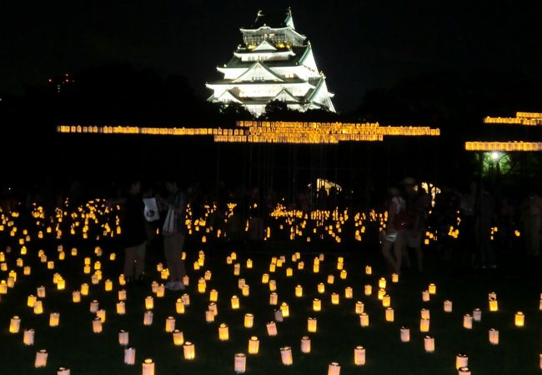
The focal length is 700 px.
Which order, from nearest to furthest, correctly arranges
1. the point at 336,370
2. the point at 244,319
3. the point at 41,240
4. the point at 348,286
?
1. the point at 336,370
2. the point at 244,319
3. the point at 348,286
4. the point at 41,240

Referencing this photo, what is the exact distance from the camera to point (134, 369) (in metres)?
6.23

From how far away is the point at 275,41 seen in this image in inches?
2886

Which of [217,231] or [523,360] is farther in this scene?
[217,231]

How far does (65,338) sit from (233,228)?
379 inches

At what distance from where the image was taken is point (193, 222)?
789 inches

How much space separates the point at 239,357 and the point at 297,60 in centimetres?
6310

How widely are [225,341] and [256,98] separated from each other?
59.2 m

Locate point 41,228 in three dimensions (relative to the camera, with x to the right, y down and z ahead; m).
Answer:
(-6.20, 1.11, 18.94)

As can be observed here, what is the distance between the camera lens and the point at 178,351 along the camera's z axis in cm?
687

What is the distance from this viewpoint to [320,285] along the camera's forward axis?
10.4 m

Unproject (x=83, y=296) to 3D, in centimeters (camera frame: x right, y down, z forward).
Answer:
(-263, 153, 984)

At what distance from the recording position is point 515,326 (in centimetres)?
824

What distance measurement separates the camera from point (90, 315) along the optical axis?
8.60 meters

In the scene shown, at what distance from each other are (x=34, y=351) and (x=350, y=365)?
3074 mm

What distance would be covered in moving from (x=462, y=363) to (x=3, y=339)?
4.62 metres

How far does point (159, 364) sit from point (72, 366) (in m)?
0.79

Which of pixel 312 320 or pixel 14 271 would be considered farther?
pixel 14 271

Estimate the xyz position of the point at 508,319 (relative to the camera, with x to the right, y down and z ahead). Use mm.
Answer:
(2928, 1631, 8664)

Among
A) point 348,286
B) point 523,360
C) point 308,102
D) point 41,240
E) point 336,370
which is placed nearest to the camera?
point 336,370

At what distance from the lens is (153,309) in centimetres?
891

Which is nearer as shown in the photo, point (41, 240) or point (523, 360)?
point (523, 360)

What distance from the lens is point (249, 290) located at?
10.6m
